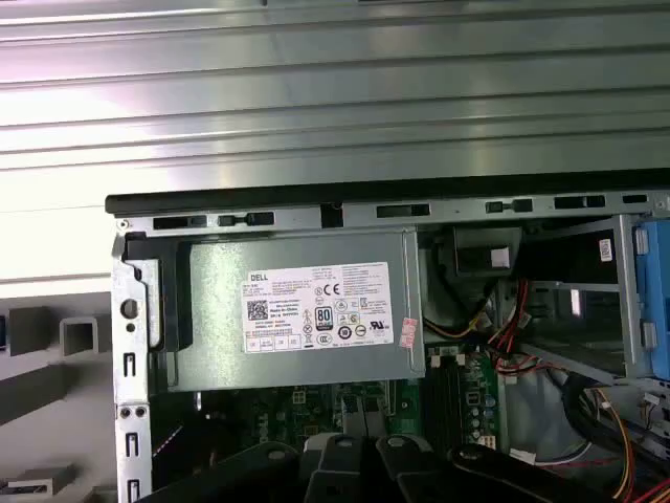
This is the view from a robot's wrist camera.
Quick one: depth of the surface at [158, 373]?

21.0 centimeters

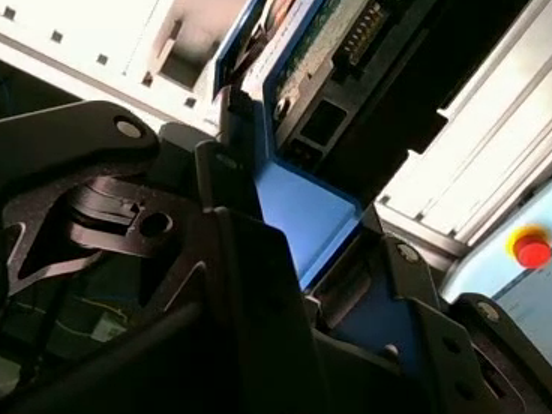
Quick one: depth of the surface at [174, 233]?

11.4 centimeters

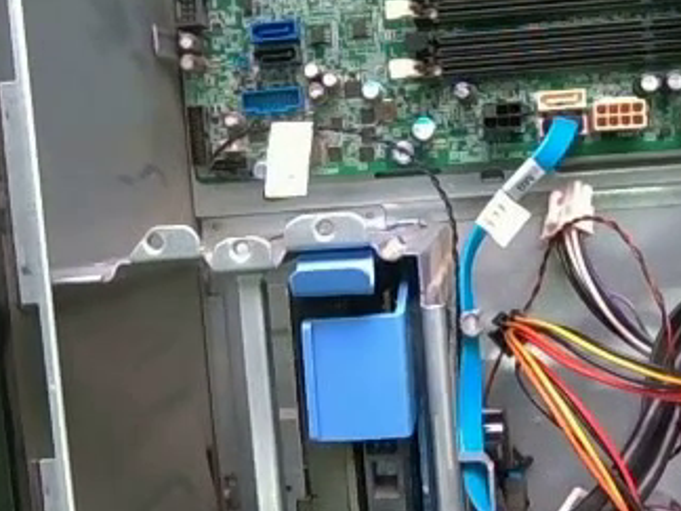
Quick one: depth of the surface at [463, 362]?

25.5 centimeters

